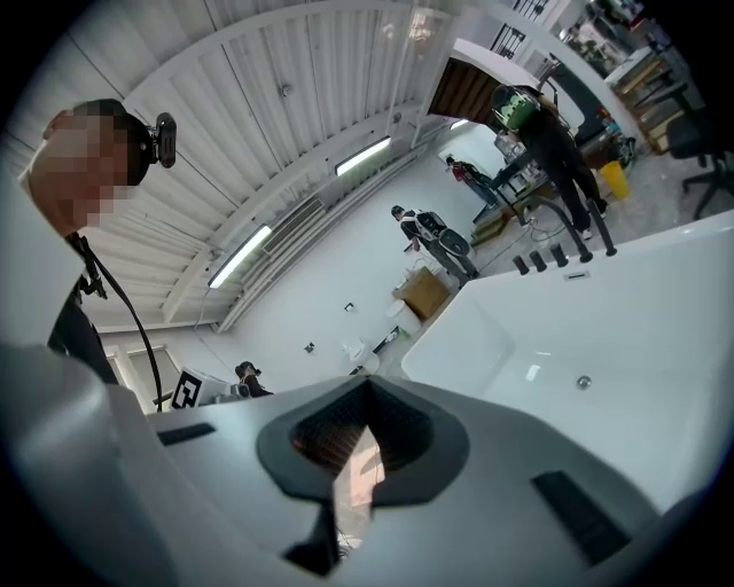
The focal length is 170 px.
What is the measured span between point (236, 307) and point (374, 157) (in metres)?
3.416

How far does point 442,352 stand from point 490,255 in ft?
6.931

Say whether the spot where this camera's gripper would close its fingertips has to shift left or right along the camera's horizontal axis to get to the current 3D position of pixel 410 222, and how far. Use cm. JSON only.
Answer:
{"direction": "right", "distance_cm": 57.2}

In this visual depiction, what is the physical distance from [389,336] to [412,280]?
1096 millimetres

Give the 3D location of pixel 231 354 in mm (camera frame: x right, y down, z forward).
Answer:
(-2178, 1075, 2294)

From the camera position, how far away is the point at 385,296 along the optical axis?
3.022 meters

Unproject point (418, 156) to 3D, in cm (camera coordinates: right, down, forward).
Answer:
(118.7, -300.4, 329.6)

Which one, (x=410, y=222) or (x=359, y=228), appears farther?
(x=359, y=228)

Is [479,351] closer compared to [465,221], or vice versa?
[479,351]

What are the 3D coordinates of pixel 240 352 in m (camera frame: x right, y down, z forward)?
(-2.161, 1.105, 2.511)

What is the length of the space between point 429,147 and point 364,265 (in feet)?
11.346

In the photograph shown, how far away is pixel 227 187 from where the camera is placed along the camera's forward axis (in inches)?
49.30

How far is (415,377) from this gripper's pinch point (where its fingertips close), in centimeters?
85.6

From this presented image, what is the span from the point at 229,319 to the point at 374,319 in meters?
2.415

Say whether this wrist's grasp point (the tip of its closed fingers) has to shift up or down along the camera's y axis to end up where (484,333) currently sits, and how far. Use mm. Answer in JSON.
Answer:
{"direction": "down", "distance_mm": 197}

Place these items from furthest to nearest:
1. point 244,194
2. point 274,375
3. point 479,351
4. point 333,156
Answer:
point 274,375 → point 333,156 → point 244,194 → point 479,351

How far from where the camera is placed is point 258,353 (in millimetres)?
2727

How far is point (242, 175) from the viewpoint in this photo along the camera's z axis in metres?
1.290

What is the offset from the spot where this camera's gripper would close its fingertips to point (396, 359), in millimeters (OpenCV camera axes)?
(406, 877, 2053)

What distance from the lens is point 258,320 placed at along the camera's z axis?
9.178 feet

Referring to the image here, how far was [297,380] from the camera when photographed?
2732 millimetres

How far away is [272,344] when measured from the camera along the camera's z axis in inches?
109.22

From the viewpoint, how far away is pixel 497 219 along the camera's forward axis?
8.116ft

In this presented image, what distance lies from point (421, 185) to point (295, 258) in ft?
9.745

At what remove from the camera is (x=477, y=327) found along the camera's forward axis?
34.21 inches

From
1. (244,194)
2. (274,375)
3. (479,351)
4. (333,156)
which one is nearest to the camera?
(479,351)

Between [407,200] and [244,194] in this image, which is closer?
[244,194]
